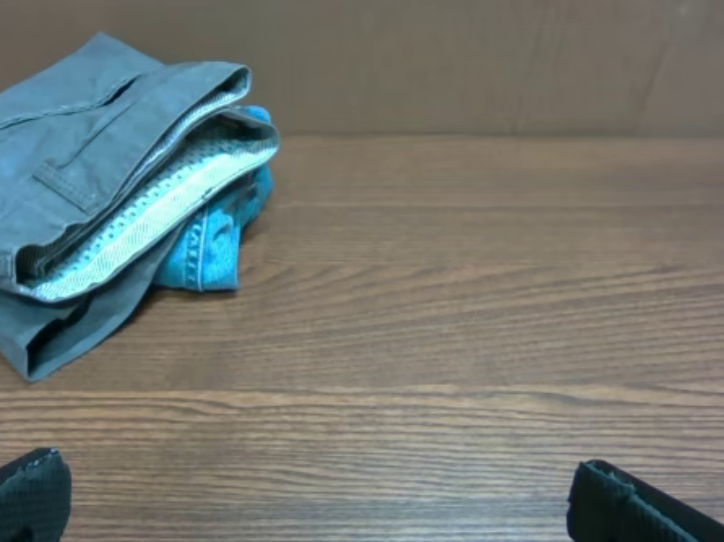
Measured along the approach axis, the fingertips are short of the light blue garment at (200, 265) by 10.2 inches.
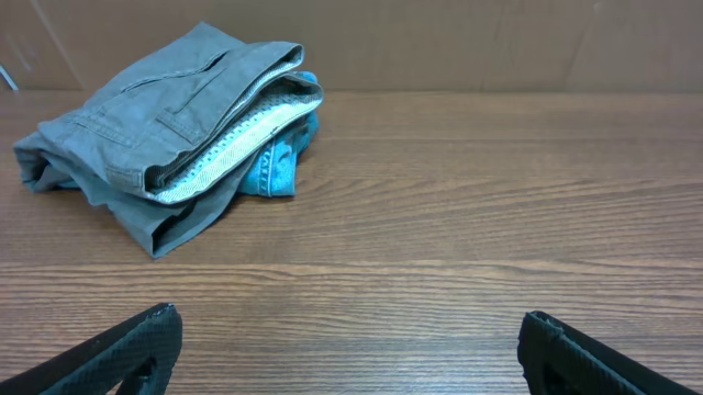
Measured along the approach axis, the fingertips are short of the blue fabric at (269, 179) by 10.2 inches.
